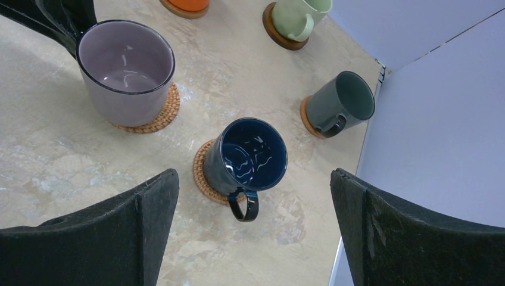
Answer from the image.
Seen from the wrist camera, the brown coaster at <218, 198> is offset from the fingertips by 0.05m to the left.
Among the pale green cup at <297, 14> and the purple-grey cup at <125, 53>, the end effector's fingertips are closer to the purple-grey cup.
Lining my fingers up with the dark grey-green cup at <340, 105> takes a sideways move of 0.13m to the right.
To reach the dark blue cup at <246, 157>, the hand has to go left.
